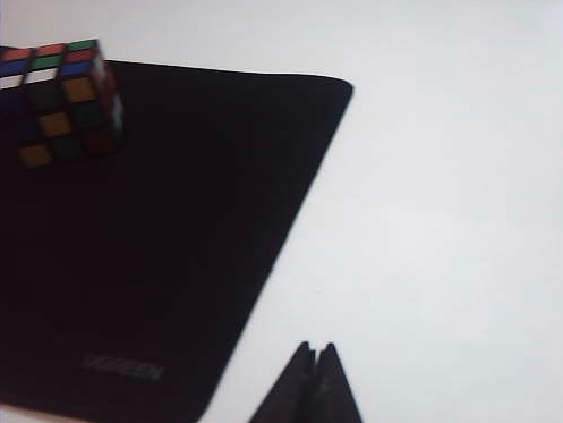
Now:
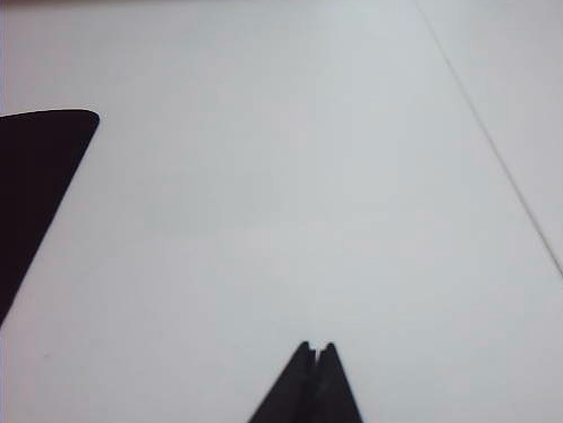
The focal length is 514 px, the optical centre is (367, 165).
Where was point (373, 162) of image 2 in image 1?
out of view
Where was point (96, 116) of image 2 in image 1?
[351, 86]
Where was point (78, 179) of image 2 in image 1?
[336, 141]
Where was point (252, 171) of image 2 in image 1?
[493, 164]
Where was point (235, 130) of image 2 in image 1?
[475, 121]
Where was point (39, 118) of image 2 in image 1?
[303, 80]
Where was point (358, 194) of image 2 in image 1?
out of view
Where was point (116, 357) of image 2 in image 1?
[372, 308]
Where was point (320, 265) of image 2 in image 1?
out of view
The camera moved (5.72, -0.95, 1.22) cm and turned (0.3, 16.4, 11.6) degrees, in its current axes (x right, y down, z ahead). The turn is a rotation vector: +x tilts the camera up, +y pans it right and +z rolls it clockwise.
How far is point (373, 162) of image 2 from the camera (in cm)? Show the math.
Same point in image 1: out of view, so can't triangulate
Depth by eye ≈ 33.7 cm
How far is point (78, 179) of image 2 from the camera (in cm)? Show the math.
Same point in image 1: (336, 141)
Lens distortion: small
Corrected for the turn = (336, 141) rotated by (-0.3, -16.4, -11.6) degrees = (178, 165)
Disparity in x = 178 - 78 = 100 px
Pixels from centre = 178 - 367 = -189 px
Depth = (focal length * move right - pixels from centre * move ahead) / disparity = (514 * 5.72 - (-189) * 1.22) / 100 = (2940.08 - (-230.58)) / 100 = 3170.66 / 100 = 31.7 cm
